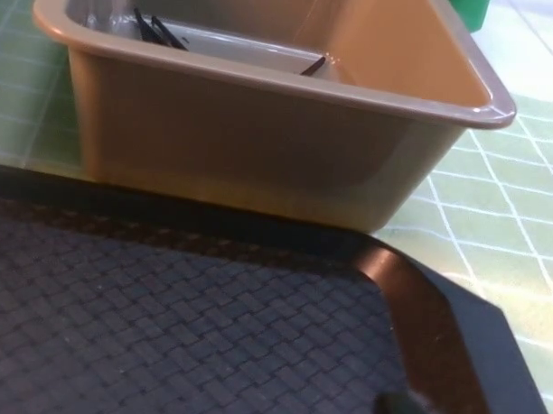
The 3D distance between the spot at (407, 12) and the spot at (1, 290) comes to 0.308m.
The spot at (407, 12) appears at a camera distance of 0.512m.
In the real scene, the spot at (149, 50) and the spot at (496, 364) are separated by 0.187m, point to point.
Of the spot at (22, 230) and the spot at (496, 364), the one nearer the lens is the spot at (496, 364).
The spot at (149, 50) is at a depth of 0.347m.
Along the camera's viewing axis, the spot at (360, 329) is 0.354m out.
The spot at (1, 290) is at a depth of 0.324m.
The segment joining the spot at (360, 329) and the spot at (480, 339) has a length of 0.058m.
